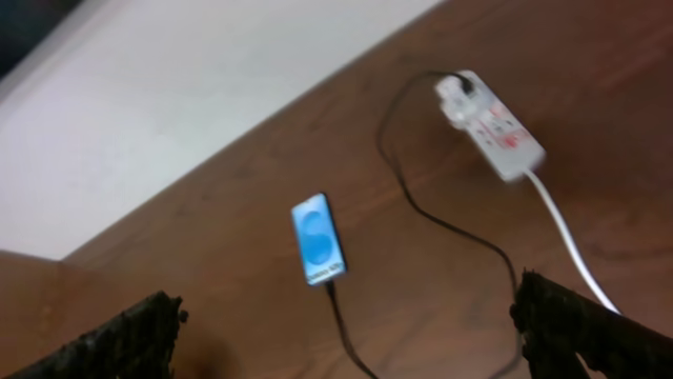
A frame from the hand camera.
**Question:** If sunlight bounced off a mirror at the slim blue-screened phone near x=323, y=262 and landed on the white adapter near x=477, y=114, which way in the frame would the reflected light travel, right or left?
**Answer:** right

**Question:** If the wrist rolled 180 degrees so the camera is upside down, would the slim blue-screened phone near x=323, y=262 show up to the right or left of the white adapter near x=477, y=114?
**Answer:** right

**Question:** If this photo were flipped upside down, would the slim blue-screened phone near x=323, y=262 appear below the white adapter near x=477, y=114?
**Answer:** no

